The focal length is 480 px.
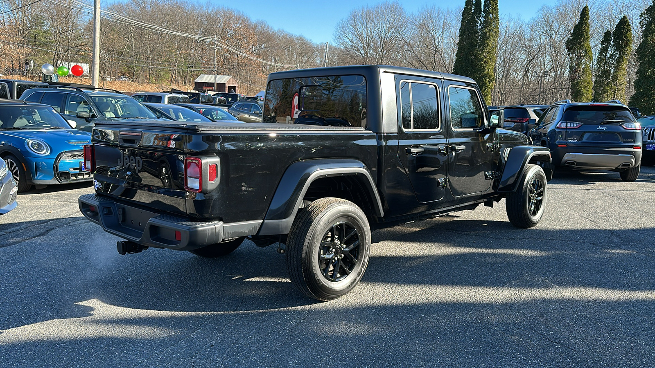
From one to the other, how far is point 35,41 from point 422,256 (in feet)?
173

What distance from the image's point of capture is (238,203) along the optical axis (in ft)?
10.9

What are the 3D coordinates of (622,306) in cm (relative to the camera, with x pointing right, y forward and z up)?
(238, 387, -99)

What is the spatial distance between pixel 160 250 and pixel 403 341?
2.99m

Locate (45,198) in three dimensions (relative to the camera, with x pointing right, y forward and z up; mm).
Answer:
(-4501, 7645, -225)

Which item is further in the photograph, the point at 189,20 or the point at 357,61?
the point at 189,20

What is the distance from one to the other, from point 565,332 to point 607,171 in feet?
37.1

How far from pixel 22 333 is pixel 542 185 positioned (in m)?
5.99

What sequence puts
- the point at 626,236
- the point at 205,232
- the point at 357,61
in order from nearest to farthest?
the point at 205,232 → the point at 626,236 → the point at 357,61

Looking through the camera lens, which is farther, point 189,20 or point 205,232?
point 189,20

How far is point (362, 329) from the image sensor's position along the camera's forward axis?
11.1 ft

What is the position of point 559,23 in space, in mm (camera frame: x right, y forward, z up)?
(19665, 40719, 13649)

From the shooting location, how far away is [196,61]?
75938 mm

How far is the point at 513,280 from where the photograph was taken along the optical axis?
14.5 ft

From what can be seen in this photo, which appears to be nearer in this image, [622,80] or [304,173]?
[304,173]

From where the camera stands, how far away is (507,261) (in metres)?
4.98

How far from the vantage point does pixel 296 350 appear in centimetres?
307

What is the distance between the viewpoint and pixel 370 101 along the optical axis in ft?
13.9

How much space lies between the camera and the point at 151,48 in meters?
65.4

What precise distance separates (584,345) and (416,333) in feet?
3.62

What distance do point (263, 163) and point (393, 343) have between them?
151 cm

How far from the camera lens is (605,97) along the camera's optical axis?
2538 cm

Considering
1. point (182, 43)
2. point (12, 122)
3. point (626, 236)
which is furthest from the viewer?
point (182, 43)
